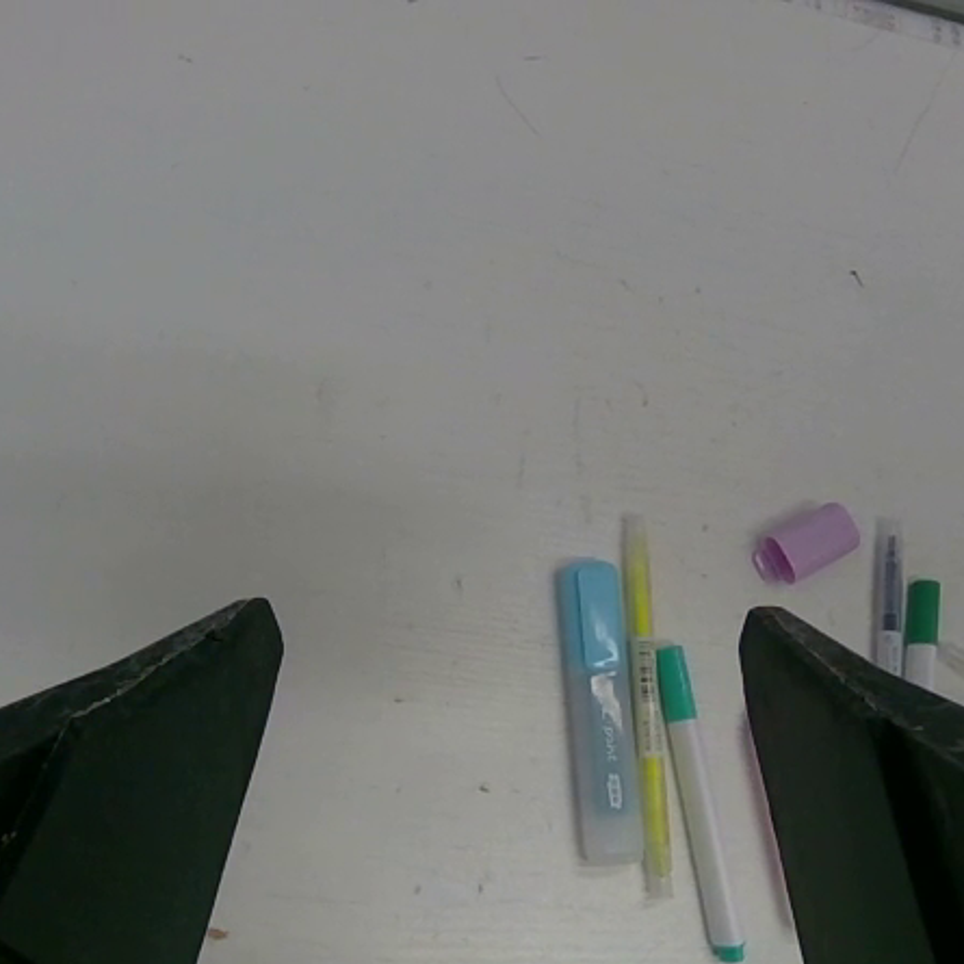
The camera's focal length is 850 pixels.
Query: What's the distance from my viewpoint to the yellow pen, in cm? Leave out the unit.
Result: 34.0
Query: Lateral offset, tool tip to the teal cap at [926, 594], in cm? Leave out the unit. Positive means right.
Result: +18.1
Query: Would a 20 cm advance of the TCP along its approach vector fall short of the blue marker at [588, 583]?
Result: no
